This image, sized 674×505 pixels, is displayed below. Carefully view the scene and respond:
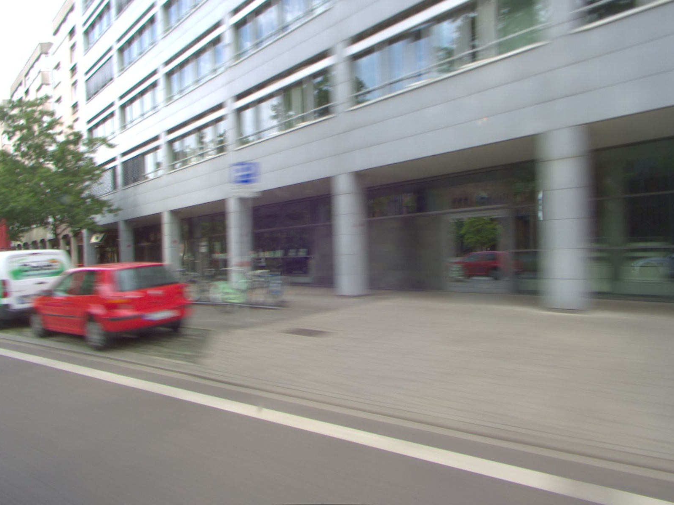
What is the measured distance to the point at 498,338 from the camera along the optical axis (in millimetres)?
6814

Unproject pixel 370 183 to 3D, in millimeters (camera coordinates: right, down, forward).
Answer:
(1143, -2313, 14501)

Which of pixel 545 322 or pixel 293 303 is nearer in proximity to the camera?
pixel 545 322

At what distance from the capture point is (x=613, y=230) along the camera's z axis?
12.3 metres

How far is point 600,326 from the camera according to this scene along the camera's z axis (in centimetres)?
748

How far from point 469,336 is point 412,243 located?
7276 mm

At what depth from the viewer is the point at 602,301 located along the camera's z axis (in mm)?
10245

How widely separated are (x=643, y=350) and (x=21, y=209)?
22.0 metres

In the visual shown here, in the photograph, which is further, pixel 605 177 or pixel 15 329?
pixel 605 177

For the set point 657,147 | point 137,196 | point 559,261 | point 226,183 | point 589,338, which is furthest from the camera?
point 137,196

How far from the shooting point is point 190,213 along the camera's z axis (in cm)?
2234

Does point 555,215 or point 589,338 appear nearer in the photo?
point 589,338

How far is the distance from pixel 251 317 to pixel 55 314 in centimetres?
386

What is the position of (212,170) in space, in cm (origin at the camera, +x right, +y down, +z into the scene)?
(-542, -342, 1782)

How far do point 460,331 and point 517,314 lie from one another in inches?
83.9

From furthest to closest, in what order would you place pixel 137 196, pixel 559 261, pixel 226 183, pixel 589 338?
pixel 137 196
pixel 226 183
pixel 559 261
pixel 589 338

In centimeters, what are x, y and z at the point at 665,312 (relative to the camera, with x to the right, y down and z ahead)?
(672, 118, 871)

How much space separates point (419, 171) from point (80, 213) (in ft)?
53.2

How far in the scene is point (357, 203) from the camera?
1275 cm

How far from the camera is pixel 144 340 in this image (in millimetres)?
7641

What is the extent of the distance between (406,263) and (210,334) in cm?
810

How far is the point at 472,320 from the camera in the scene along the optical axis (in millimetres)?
8240

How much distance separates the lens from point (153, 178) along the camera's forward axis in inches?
870
